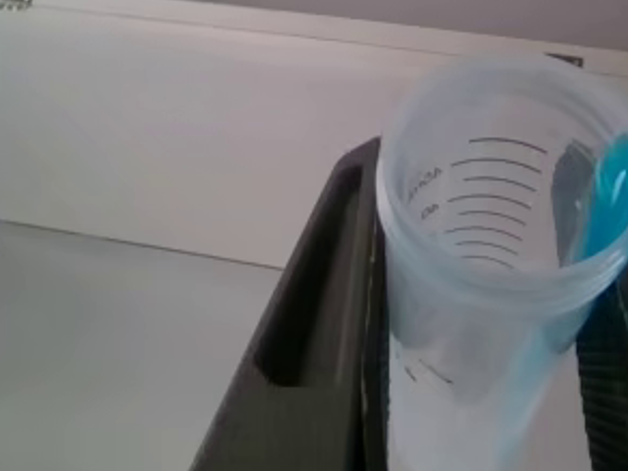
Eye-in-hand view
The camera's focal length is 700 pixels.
Quick one: depth of the spot at pixel (282,102)? No need to be exact. Say it as you would aloud.

ninety-one centimetres

Quick one: depth of the spot at pixel (123,263)? No need to be exact. Say it as you would aloud.

one hundred twenty-six centimetres

Quick one: depth of the spot at pixel (119,379)? No need to be exact. Say it as you would aloud.

one hundred twenty-two centimetres

